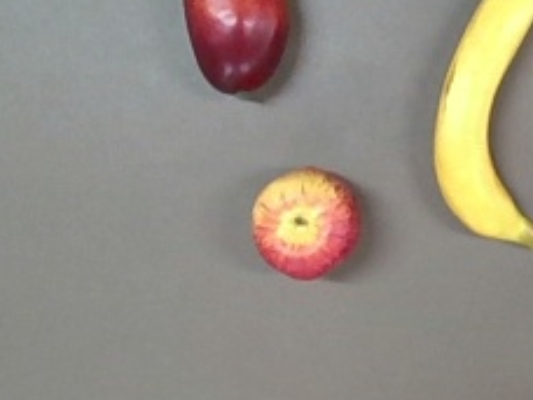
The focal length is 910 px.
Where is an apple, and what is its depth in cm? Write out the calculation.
Pixel: (305, 218)
Edges: (306, 167), (306, 279)
Size in pixels = 279 - 167 = 112 px
Physical size ≈ 7.3 cm
Depth = focal length * physical size / size in pixels = 910 * 7.3 / 112 = 59.3 cm
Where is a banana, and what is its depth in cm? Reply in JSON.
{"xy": [475, 195], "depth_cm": 59.9}
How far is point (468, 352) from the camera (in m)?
0.65
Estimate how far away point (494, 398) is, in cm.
65.7
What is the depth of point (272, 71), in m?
0.60
